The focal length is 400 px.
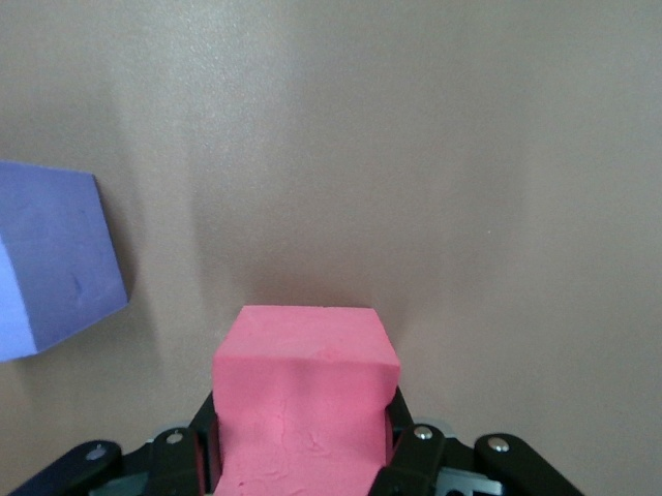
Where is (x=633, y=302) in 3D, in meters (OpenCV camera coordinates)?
(0.146, 0.026, 0.193)

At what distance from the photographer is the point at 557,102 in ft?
0.58

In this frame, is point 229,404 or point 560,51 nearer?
point 229,404

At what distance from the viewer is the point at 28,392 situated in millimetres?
176

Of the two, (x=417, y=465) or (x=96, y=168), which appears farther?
(x=96, y=168)

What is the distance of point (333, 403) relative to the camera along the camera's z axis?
0.415ft

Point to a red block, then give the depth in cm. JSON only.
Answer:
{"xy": [305, 393], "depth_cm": 12.6}

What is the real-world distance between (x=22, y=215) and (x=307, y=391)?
0.10 meters

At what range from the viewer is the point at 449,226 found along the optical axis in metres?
0.18

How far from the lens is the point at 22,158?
6.65 inches

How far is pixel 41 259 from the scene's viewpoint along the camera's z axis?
0.13 m

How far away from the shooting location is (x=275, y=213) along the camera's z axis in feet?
0.58

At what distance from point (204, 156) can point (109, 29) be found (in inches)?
2.49

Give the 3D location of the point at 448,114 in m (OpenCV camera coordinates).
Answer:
(0.051, -0.060, 0.176)

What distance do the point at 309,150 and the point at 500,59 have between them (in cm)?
9.3

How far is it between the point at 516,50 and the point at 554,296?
0.11m

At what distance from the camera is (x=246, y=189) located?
175 millimetres
